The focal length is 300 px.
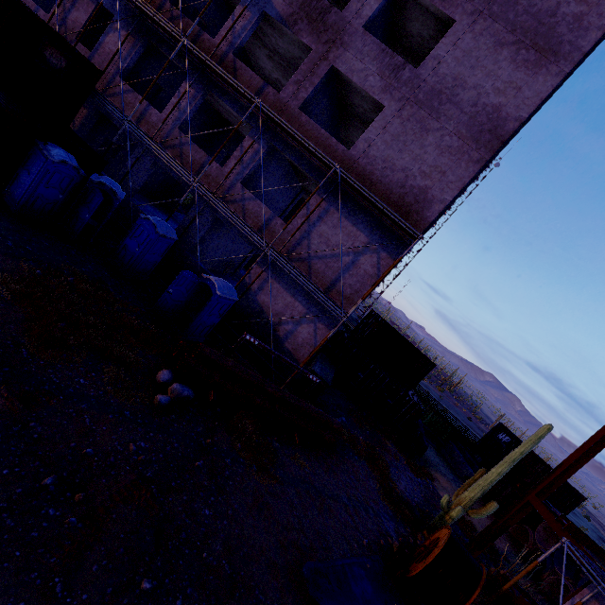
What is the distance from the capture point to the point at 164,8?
13820mm

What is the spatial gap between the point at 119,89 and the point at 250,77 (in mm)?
6517

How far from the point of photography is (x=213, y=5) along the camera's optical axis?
1582cm

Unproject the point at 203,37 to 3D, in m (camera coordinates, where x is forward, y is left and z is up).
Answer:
(13.56, 4.43, 11.89)

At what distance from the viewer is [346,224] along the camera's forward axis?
1283 cm

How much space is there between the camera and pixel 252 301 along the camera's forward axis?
1366 centimetres

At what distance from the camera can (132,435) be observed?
6.38m

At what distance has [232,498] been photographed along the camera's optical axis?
22.6 feet

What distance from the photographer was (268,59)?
18.0 m

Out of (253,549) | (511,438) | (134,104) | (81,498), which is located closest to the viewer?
(81,498)

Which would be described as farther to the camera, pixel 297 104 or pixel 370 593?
pixel 297 104

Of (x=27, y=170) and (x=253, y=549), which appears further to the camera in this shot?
(x=27, y=170)

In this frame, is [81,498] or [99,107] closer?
[81,498]

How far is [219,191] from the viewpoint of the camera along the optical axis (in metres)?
13.7

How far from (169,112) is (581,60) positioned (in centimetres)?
1662

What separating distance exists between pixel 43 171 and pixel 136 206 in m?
4.94

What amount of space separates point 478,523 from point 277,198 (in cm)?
2200

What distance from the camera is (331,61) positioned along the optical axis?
12.7 metres

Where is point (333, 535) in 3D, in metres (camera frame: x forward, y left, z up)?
(8.22, -0.83, -6.33)

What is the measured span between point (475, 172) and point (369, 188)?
4.09 metres

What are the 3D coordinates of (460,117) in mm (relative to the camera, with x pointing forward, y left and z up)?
(11922, -6240, 7284)

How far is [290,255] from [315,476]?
851cm

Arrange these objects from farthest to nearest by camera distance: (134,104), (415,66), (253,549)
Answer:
(415,66) → (134,104) → (253,549)
